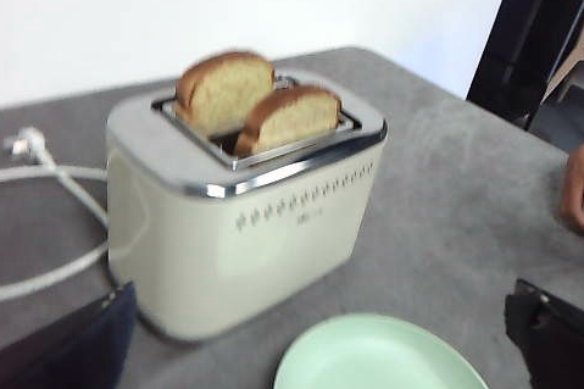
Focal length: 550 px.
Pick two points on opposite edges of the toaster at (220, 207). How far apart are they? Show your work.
Physical size ≈ 24.8 cm
Edges: (109, 225), (371, 184)
Size in the image = √((371 - 109)² + (225 - 184)²) = 265 px
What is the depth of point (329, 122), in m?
0.498
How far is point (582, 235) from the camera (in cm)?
79.2
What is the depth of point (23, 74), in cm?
76.7
